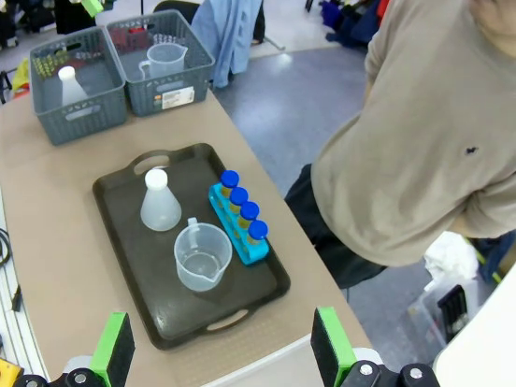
Input: Hey, how wide's the white translucent conical flask @ [162, 209] in centimetres?
Output: about 6.3 centimetres
Input: From the camera, how far is the white translucent conical flask @ [162, 209] in centimetres?
Output: about 62.7 centimetres
